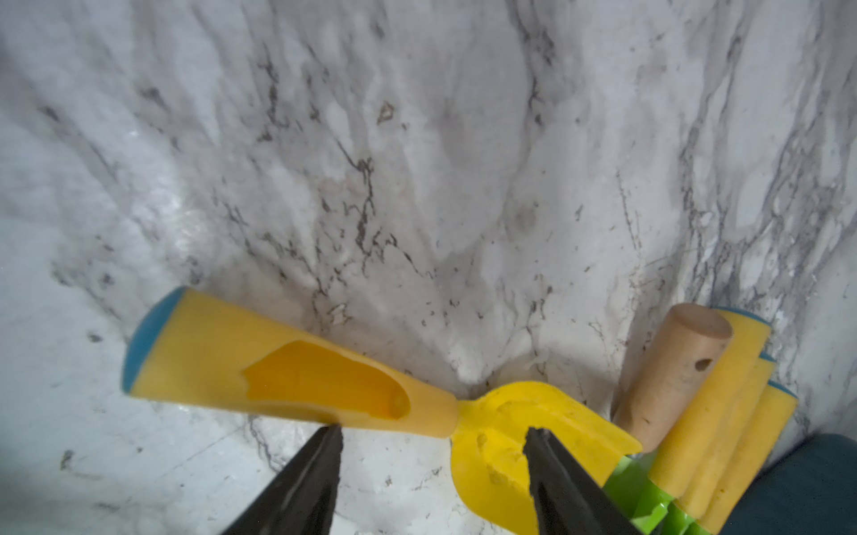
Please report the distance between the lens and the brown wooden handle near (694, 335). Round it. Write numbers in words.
twelve centimetres
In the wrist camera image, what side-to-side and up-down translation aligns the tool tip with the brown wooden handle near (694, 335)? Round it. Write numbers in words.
eleven centimetres right, one centimetre up
